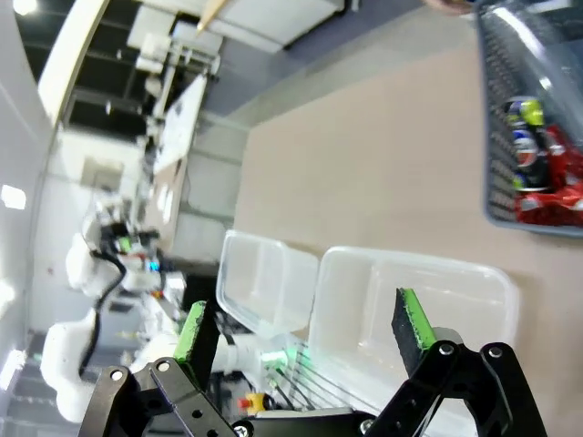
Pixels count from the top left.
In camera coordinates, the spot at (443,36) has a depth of 1.44 m.
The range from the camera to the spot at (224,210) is 2.86 m.
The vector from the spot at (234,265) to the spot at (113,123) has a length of 3.58 m.
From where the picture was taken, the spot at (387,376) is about 0.50 m away.
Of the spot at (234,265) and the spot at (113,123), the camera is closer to the spot at (234,265).
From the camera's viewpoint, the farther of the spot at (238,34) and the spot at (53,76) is the spot at (53,76).
